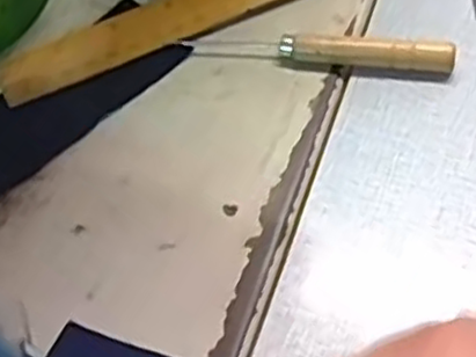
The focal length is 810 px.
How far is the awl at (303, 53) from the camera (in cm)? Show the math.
Edge pixels: (183, 44), (455, 60)
Actual span ≈ 11.3 cm
Span in pixels = √((455 - 183)² + (60 - 44)²) = 272 px
Distance = focal length · actual span / span in pixels = 810 · 11.3 / 272 = 33.7 cm
